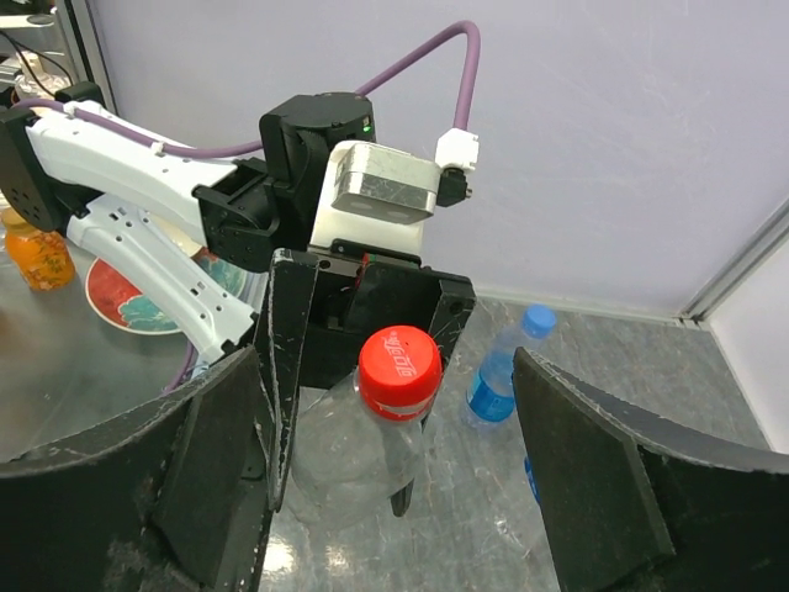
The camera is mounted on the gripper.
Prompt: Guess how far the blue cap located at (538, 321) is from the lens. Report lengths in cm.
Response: 49.7 centimetres

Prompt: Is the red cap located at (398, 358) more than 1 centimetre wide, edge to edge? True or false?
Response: true

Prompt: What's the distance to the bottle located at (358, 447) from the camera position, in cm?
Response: 20.1 centimetres

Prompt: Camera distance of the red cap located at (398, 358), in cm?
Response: 17.0 centimetres

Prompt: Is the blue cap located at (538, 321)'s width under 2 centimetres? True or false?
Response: false

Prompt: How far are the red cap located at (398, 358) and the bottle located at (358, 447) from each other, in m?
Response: 0.054 metres

